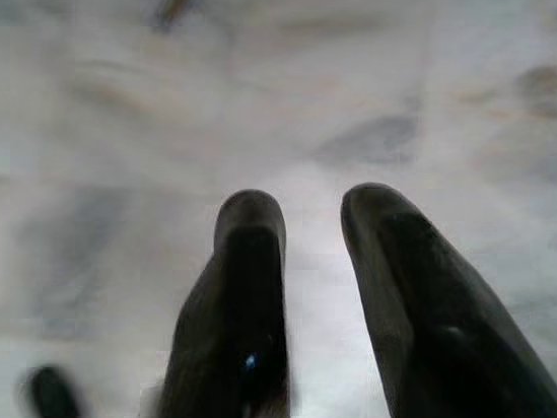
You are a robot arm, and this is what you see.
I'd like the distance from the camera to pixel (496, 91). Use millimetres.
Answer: 801 mm
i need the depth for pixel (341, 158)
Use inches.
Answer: 29.6 in
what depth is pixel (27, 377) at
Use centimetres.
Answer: 65.7 cm
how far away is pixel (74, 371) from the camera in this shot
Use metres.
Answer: 0.651 m
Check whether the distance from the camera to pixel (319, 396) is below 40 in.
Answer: yes
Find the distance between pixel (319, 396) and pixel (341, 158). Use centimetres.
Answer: 40.7 cm
